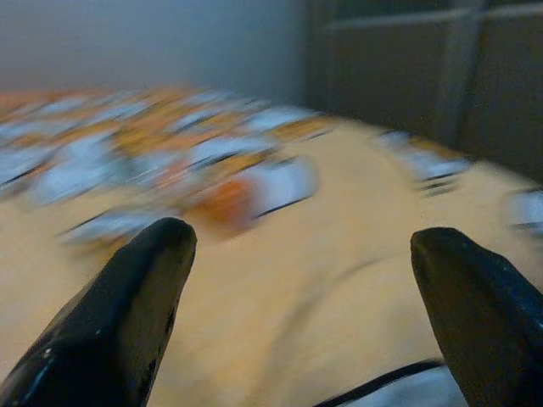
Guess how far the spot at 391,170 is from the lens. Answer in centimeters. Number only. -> 42.3
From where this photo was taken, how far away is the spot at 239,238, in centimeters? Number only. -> 30.2
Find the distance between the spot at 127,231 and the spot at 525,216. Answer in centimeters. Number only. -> 38.7
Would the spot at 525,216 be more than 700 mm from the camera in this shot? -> Nope.
